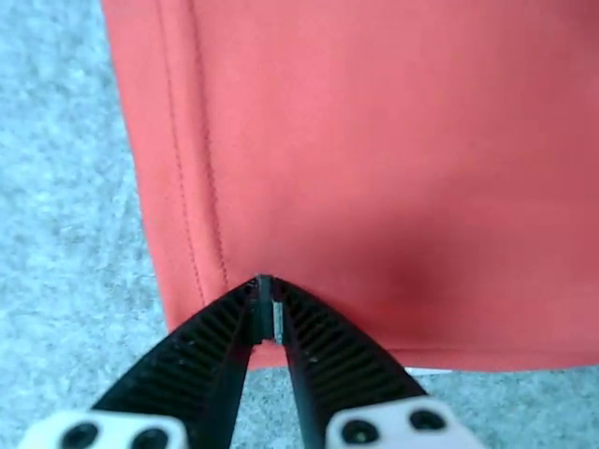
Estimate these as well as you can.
The spot at (248, 396) — depth? In inches, please. Round it. Digits only. Answer: 5
What is the Euclidean distance between the spot at (218, 94) and the spot at (591, 346)? In inches, please. Round it. Digits only. Answer: 5
Depth reading at the spot at (218, 94)? In inches, please. Round it. Digits only. Answer: 4
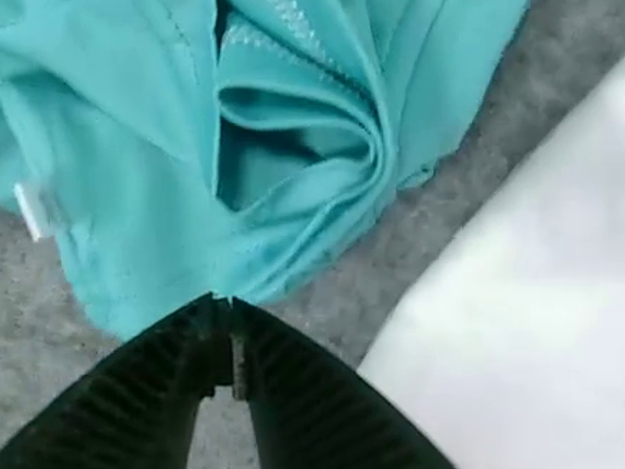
The spot at (53, 288) — depth? In inches, please. Round it. Digits only. Answer: 8
What is the Euclidean distance between the spot at (155, 462) and the spot at (548, 359)? In inches, please. Round it. Digits only. Answer: 6
Depth reading at the spot at (309, 55)? In inches, please. Round it. Digits only. Answer: 6
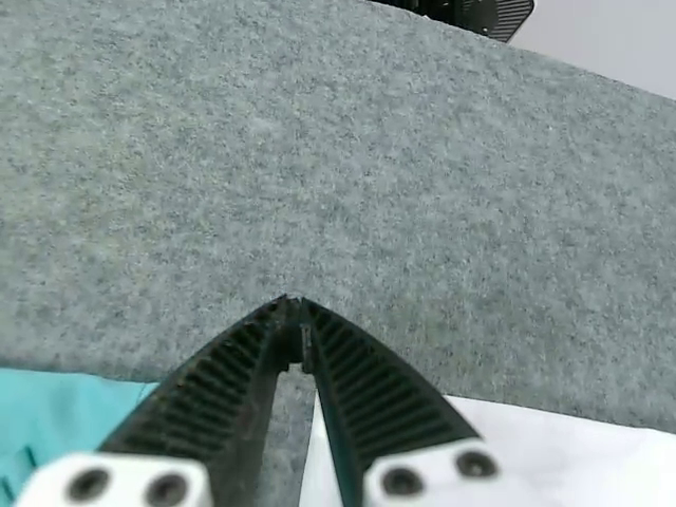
The spot at (445, 222) — depth? In inches, please. Round it. Digits only. Answer: 10
What is the Euclidean distance between the spot at (352, 374) and the spot at (445, 222)? In inches, please. Round it. Digits only. Answer: 6
Depth reading at the spot at (487, 269)? In inches, please. Round it. Digits only. Answer: 9
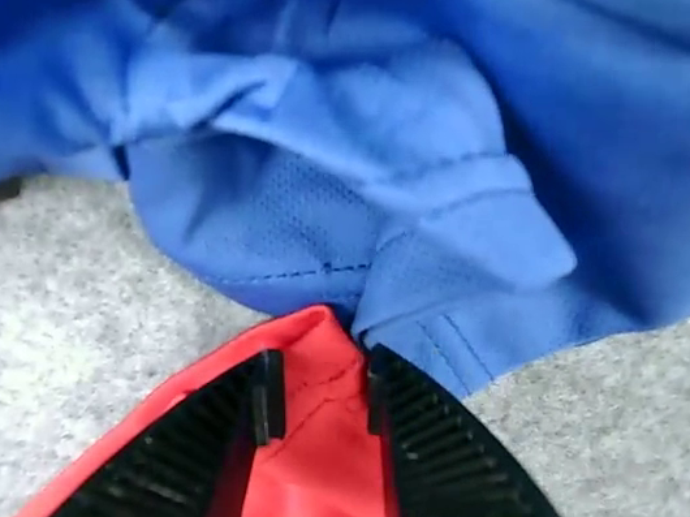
The spot at (123, 278) — depth? In inches, please. Round it. Digits only. Answer: 5
What is the Euclidean distance between the spot at (333, 16) and the spot at (481, 89)? In inches, please. Round it. Digits only. Answer: 1
Depth reading at the spot at (154, 278)? In inches, please. Round it. Digits only. Answer: 5
